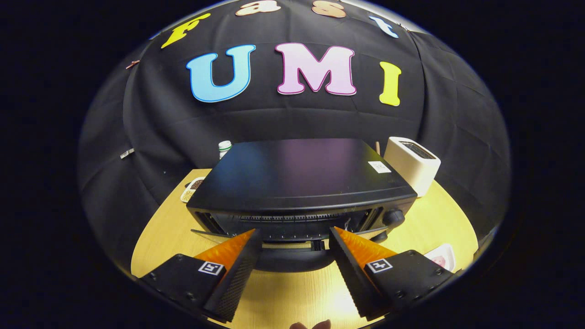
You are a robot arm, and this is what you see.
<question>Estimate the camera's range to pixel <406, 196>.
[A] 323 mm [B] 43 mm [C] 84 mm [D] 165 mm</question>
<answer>[D] 165 mm</answer>
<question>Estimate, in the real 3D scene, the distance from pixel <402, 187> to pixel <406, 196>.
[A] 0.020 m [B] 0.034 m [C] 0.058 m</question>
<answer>[A] 0.020 m</answer>
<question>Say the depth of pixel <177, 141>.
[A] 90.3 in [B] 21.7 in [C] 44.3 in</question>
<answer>[B] 21.7 in</answer>
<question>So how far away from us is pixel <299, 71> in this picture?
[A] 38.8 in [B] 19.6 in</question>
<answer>[B] 19.6 in</answer>
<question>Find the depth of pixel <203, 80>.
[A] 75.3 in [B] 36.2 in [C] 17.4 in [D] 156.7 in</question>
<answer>[C] 17.4 in</answer>
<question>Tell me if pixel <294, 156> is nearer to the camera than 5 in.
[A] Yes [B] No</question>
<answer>[B] No</answer>
